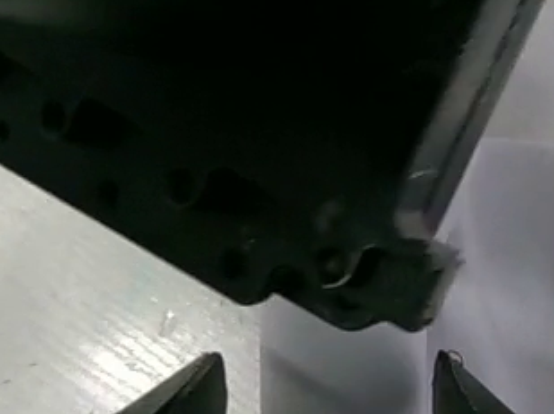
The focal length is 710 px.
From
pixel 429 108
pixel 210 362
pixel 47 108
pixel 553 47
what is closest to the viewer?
pixel 429 108

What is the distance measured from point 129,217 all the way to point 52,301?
0.118 meters

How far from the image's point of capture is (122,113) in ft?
0.279

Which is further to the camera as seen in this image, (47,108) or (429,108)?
(47,108)

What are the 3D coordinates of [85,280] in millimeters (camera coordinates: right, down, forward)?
(-52, 21, 198)

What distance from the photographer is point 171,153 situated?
0.271 ft

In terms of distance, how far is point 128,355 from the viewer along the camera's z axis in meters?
0.194

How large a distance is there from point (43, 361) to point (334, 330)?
0.089 metres

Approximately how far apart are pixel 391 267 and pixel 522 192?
12.2 centimetres

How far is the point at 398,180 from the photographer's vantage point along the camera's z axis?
2.76 inches

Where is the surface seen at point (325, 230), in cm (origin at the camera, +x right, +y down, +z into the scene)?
(0.5, 0.3, 7.4)

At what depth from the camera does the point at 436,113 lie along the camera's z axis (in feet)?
0.224

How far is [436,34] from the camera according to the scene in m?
0.067

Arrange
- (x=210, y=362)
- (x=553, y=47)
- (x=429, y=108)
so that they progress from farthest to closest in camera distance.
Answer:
(x=553, y=47)
(x=210, y=362)
(x=429, y=108)

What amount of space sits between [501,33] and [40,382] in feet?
0.534

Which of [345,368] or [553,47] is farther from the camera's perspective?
[553,47]

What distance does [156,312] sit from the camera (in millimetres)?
194

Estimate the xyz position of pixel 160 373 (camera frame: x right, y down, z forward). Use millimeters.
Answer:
(-31, 45, 192)

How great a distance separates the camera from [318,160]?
7.4 cm

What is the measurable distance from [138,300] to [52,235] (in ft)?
0.099

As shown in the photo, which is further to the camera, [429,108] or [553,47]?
[553,47]

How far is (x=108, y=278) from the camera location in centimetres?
19.8

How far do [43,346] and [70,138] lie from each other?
12.2 cm
